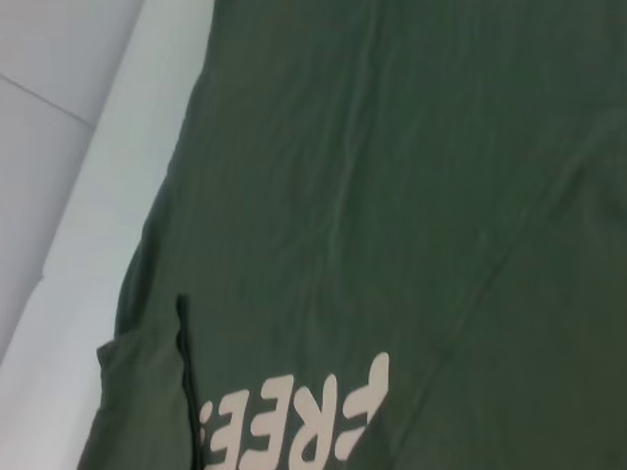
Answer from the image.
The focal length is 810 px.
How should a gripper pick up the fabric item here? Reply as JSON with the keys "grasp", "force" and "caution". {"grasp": "pinch a fold or loose edge of the cloth", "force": "gentle but firm enough that the cloth does not slip", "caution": "lift slowly, since the cloth is soft and will droop and change shape"}
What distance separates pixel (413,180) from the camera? 16 inches.
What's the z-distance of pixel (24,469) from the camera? 28 inches.
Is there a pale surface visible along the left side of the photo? Yes, a pale surface shows along the left side.
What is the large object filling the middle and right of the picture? It is a dark green piece of fabric clothing that looks like a shirt.
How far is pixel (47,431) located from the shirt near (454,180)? 18 inches.
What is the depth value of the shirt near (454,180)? 15 inches.
